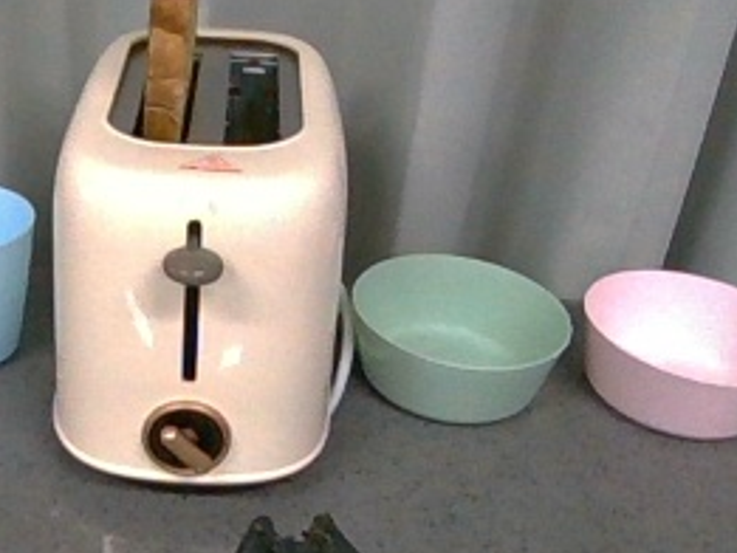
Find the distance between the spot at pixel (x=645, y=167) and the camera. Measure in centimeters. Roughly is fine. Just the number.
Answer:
71
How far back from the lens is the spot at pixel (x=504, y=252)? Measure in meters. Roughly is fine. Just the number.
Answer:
0.78
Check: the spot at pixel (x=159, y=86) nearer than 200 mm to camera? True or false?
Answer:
False.
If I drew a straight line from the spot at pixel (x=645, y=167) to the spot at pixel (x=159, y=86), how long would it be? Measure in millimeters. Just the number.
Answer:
327
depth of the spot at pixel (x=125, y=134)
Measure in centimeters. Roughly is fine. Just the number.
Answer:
50
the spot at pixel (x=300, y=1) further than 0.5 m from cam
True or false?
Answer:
True.
